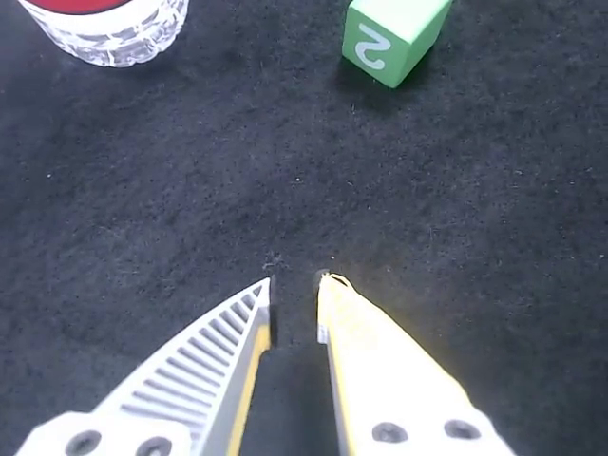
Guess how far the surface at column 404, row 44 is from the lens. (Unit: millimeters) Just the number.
150
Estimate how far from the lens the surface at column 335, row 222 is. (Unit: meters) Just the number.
0.160
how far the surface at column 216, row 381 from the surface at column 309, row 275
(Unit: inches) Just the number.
2.8
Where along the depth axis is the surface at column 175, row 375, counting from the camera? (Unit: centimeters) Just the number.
9.0
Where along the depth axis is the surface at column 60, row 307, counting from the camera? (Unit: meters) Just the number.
0.152
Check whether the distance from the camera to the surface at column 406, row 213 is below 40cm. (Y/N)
Y
